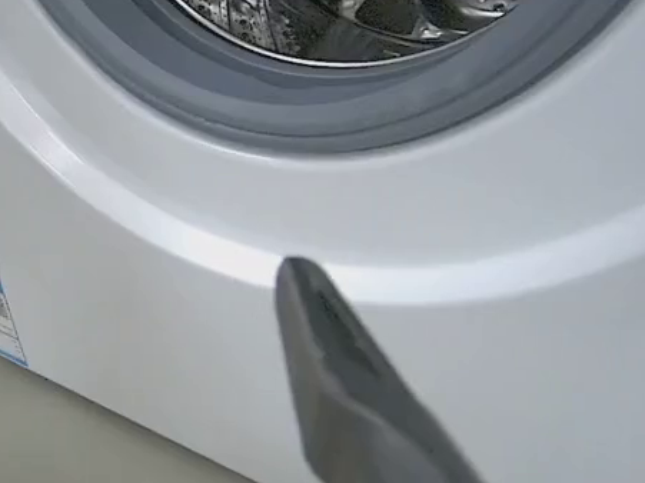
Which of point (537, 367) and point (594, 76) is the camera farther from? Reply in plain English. It's point (537, 367).
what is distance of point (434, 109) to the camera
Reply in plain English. It's about 335 mm away.
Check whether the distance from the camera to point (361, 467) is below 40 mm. no
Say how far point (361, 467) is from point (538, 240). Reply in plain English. About 281 mm, straight-line.
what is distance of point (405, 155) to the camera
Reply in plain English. The depth is 353 mm.
